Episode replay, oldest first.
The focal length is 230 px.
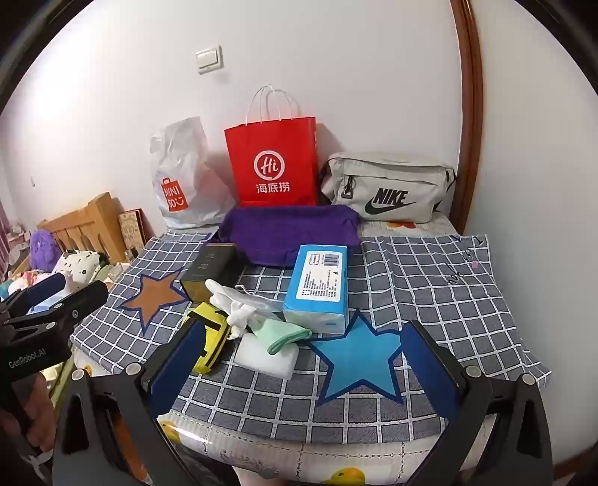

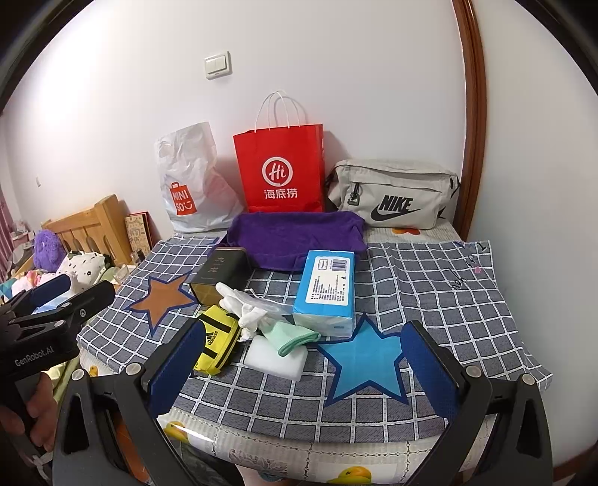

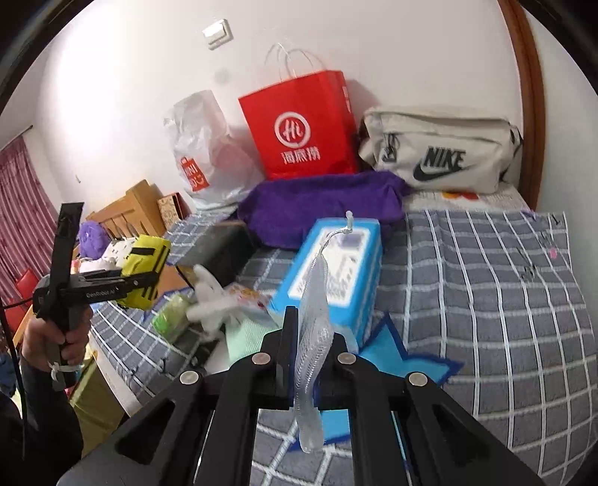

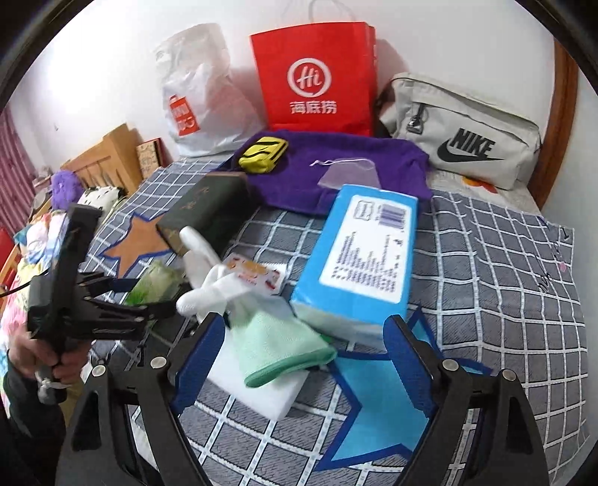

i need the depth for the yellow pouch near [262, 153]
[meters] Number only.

0.377

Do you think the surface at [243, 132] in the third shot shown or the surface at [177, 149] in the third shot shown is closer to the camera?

surface at [177, 149] in the third shot shown

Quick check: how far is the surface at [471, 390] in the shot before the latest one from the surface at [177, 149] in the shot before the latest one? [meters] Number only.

0.716

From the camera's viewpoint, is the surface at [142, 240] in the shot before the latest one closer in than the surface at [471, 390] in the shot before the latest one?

no

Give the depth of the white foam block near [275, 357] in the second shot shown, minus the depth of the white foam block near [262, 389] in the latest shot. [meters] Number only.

0.144

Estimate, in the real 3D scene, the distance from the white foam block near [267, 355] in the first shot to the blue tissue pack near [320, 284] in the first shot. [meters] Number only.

0.132

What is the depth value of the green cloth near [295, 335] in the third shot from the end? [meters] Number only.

0.300

